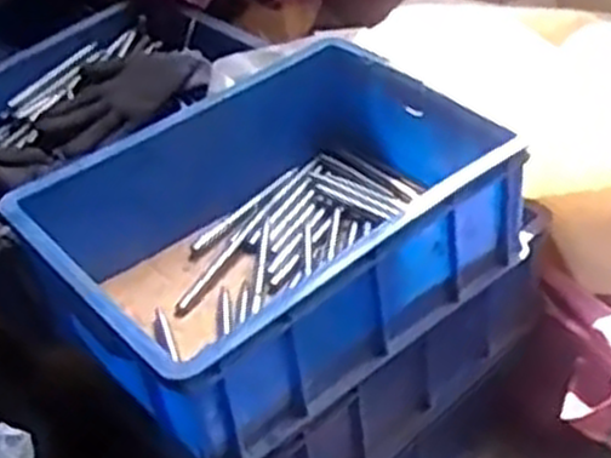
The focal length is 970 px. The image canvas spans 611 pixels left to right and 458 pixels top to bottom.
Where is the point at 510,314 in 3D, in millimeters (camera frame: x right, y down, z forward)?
(213, 89, 994)

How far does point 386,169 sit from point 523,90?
0.176 metres

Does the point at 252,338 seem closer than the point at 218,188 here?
Yes

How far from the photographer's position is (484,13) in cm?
111.6

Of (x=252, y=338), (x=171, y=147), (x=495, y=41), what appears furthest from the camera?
(x=495, y=41)

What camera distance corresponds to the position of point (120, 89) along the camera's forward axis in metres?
1.090

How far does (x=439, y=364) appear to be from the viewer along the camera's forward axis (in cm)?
94.1

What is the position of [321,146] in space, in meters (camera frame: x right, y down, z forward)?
(0.018, -0.091, 1.054)

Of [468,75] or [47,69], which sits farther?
[47,69]

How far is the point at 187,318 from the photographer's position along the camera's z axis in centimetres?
92.1

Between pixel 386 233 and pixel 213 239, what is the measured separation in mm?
258

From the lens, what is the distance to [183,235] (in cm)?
99.2

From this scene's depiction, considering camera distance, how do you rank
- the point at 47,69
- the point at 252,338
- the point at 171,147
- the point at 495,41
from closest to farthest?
1. the point at 252,338
2. the point at 171,147
3. the point at 495,41
4. the point at 47,69

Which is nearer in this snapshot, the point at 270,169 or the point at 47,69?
the point at 270,169

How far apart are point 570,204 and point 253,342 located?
44.3 cm

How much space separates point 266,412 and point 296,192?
0.961 feet

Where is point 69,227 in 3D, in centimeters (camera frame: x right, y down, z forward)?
(-21.6, -0.2, 90.3)

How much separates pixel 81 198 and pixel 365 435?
34.2cm

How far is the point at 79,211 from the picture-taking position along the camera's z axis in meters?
0.904

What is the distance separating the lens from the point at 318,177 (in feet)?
3.344

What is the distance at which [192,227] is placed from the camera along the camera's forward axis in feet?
3.259

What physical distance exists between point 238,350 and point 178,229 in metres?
0.298

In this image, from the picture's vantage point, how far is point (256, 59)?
998mm
